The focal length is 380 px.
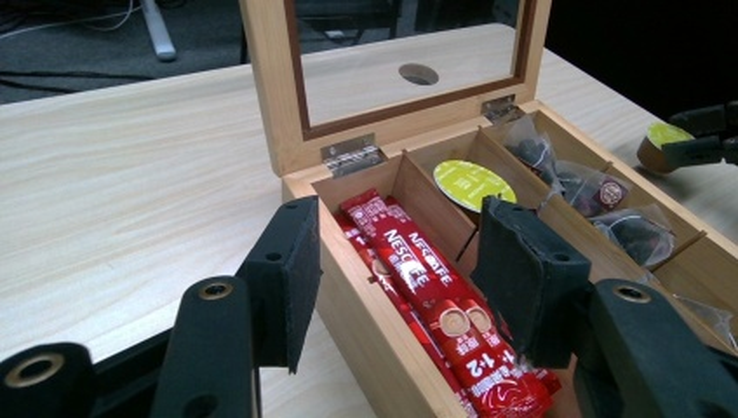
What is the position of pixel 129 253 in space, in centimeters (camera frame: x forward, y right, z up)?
(24.8, -15.8, -2.9)

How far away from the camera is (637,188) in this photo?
25.8 cm

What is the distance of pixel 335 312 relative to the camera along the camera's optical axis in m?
0.21

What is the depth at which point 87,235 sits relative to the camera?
25.2 cm

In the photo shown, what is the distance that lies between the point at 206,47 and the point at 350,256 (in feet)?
5.64

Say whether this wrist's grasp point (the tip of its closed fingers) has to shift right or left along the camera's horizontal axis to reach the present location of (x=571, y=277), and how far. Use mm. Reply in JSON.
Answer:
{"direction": "right", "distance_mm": 30}

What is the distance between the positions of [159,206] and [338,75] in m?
0.17

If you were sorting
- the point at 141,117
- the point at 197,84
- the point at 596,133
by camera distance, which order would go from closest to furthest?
the point at 141,117
the point at 197,84
the point at 596,133

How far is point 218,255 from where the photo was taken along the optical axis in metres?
0.26

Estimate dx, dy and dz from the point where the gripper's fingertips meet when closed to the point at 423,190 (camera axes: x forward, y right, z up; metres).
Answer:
(0.123, 0.025, 0.019)

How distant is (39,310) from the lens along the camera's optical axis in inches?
8.53

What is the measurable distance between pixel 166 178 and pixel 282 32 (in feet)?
0.57

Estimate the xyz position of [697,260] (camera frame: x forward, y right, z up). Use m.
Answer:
(0.242, 0.212, -0.033)

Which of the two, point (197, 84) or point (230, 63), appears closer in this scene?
point (197, 84)

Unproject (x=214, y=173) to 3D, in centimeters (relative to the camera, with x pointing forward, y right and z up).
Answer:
(30.4, -12.4, 2.9)

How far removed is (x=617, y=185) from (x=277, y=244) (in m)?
0.26

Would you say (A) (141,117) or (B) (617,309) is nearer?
(B) (617,309)

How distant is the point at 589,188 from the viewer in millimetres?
261

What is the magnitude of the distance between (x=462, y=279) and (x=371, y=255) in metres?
0.06

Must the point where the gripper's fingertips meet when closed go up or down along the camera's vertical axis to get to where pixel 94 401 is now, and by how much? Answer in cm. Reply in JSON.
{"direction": "down", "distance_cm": 2.2}

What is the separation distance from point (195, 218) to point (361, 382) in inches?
6.44

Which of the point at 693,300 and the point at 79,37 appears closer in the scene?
the point at 693,300

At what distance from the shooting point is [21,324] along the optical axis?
0.21 meters

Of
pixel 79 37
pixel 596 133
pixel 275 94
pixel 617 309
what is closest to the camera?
pixel 617 309

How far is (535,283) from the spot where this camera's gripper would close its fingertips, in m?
0.04

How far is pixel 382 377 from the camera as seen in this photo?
181 mm

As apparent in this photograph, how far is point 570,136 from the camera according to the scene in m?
0.29
